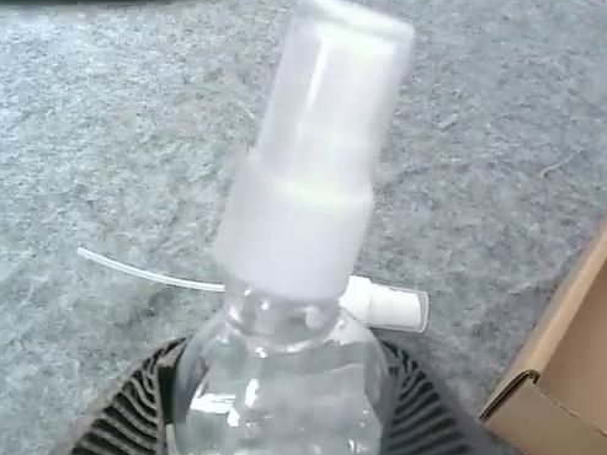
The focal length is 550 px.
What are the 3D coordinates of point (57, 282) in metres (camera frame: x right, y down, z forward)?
(-0.111, 0.025, 0.252)

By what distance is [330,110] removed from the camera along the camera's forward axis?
7.3cm

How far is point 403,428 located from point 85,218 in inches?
8.66

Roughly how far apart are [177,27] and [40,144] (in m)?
0.121

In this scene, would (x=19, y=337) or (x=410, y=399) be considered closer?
(x=410, y=399)

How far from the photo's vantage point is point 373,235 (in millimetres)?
274

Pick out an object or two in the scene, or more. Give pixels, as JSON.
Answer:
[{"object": "held bottle", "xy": [277, 439]}]

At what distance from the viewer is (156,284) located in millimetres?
252

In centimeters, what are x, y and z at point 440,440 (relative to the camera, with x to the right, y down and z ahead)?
(2.2, 3.5, 9.0)

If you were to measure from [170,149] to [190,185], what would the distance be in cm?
2.8

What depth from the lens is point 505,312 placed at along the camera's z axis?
0.252 metres

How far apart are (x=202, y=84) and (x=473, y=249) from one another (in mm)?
181

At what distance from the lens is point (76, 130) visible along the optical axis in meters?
0.307

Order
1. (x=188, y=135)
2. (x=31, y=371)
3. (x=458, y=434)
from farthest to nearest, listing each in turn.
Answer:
(x=188, y=135)
(x=31, y=371)
(x=458, y=434)

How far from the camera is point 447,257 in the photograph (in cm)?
26.8

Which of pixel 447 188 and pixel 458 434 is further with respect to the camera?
pixel 447 188

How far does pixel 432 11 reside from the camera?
1.257 feet

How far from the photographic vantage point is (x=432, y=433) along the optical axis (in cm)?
9.2
